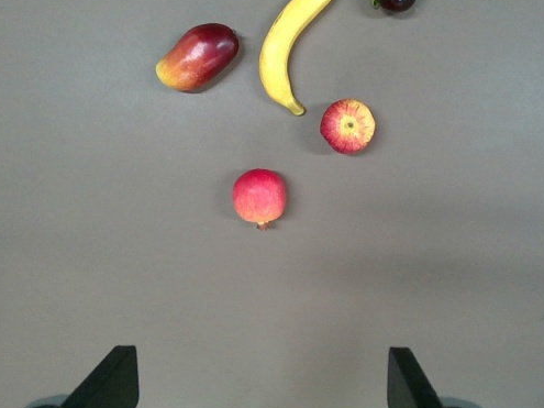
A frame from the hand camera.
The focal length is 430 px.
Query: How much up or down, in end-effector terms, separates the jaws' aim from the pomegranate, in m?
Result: Up 0.040 m
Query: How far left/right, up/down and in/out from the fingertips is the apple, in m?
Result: Right 0.087 m / up 0.134 m / forward 0.415 m
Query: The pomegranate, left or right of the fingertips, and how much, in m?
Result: Left 0.031 m
